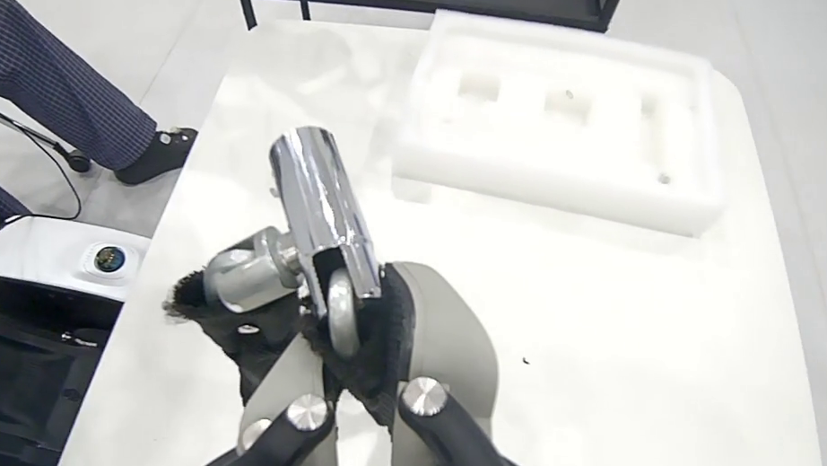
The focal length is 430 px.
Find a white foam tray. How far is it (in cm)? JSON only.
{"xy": [536, 114], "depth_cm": 41.5}
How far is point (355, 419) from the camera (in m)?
0.34
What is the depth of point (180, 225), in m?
0.42
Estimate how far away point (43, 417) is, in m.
0.68
